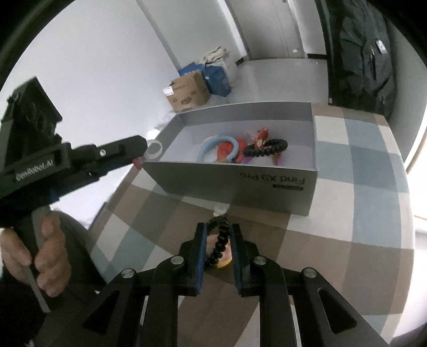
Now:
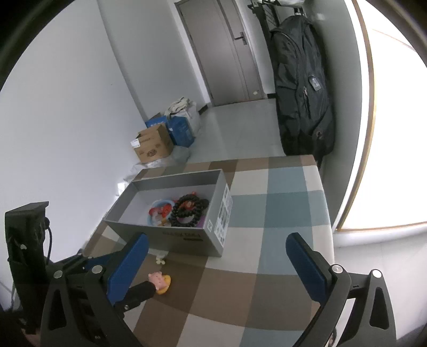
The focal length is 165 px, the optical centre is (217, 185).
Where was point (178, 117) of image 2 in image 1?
[215, 66]
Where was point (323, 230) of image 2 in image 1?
[407, 199]
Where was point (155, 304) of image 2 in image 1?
[211, 282]
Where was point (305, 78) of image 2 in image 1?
[372, 38]
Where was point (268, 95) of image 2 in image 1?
[309, 55]
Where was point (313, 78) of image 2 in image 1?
[380, 40]
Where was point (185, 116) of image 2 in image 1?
[222, 66]
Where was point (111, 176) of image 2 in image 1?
[140, 124]
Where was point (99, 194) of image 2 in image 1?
hidden
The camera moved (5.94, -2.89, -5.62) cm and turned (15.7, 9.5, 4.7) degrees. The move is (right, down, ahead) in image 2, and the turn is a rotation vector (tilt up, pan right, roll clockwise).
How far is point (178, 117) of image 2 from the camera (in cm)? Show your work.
Same point in image 1: (215, 66)
Lens distortion: too large to triangulate
Depth ≈ 138.4 cm
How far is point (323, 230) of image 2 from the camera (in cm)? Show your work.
Same point in image 1: (407, 199)
Lens distortion: too large to triangulate
Depth ≈ 16.8 cm
